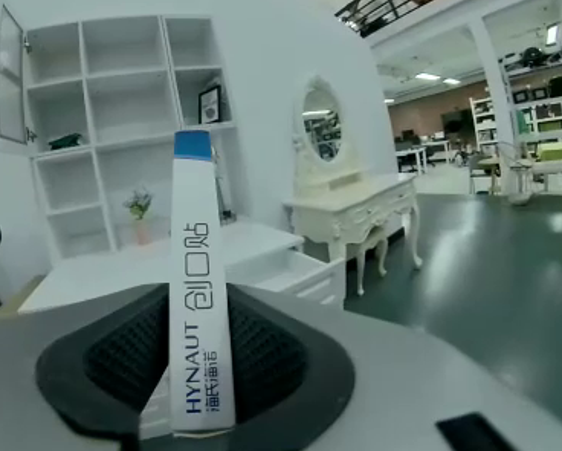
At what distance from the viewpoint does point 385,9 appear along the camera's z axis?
2981mm

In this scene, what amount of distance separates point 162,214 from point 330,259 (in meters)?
0.96

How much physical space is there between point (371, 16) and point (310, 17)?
2.90m

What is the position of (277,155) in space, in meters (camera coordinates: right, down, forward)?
(-0.011, -0.448, 1.480)

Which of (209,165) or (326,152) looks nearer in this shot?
(209,165)

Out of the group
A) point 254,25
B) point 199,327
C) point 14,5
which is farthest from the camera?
point 254,25

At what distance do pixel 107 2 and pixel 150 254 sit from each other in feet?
4.60

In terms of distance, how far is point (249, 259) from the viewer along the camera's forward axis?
31.35 inches

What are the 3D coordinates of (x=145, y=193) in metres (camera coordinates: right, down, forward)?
(-0.564, -0.121, 0.858)

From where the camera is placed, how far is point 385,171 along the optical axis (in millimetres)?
2236

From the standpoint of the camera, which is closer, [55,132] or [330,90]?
[55,132]

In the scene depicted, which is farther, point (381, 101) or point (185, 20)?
point (381, 101)

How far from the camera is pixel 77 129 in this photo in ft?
2.39

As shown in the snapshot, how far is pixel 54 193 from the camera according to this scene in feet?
2.38

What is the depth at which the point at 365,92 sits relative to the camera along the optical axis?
1.96m

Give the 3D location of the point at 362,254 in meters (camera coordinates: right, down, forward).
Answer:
(0.554, 0.202, 1.663)

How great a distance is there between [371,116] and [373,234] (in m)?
1.07

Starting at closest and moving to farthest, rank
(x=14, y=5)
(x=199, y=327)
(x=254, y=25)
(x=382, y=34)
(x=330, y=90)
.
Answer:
(x=199, y=327) → (x=14, y=5) → (x=254, y=25) → (x=330, y=90) → (x=382, y=34)

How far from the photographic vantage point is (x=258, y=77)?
1292 millimetres

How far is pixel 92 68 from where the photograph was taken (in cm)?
71.7

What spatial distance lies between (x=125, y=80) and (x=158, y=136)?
1.115 feet

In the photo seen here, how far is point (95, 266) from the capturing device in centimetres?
72.4

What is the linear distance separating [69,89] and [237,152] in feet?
2.89
